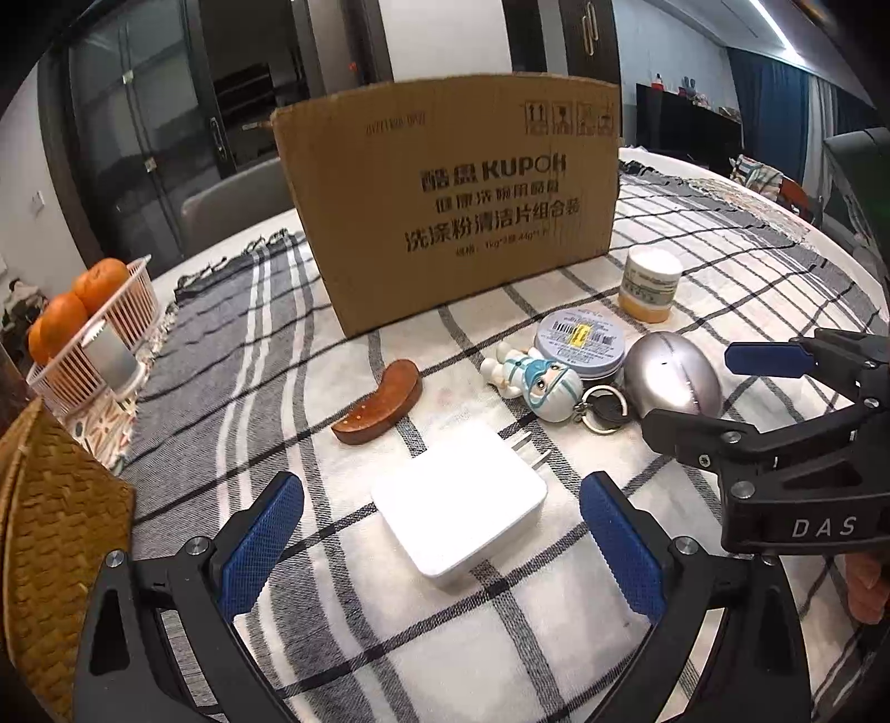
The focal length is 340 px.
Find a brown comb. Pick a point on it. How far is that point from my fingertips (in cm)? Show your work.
Where the fingertips would meet: at (440, 467), depth ≈ 13.1 cm
Brown comb: at (400, 387), depth ≈ 17.3 cm
Ahead = object depth − fingertip depth = 17.3 − 13.1 = 4.2 cm
Right of the fingertips ≈ -2.0 cm
Down from the fingertips ≈ -3.0 cm
Total distance = √(ahead² + right² + down²) = √(4.2² + (-2.0)² + (-3.0)²) = 5.5 cm
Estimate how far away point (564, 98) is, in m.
0.148
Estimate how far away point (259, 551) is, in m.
0.076
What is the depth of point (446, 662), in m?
0.089
